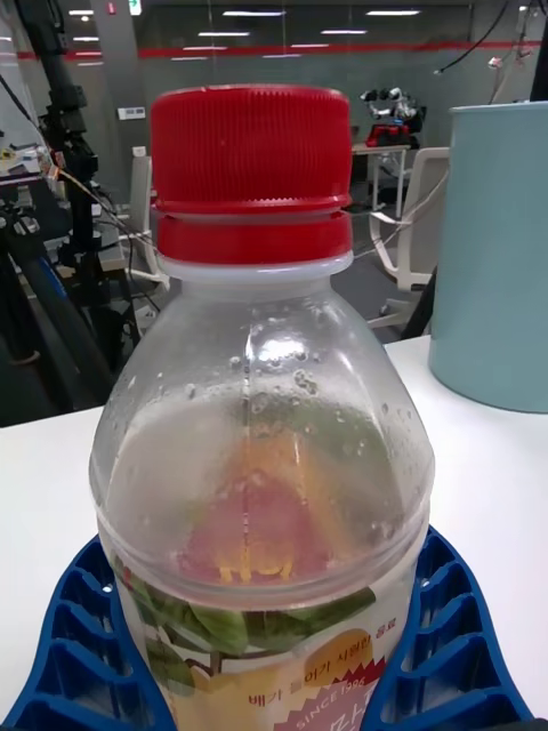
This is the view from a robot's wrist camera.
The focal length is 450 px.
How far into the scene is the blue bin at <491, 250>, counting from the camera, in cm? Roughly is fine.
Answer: 32 centimeters
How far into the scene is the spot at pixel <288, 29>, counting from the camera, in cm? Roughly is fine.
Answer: 605 centimeters
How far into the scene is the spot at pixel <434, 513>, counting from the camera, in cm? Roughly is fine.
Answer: 28 centimeters
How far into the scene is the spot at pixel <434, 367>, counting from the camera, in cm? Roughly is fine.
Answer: 42 centimeters
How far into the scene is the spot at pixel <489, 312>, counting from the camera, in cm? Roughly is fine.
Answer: 34 centimeters
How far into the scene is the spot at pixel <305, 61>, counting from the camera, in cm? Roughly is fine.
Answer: 622 centimeters
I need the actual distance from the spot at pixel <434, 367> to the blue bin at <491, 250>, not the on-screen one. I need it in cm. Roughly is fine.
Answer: 13 centimeters
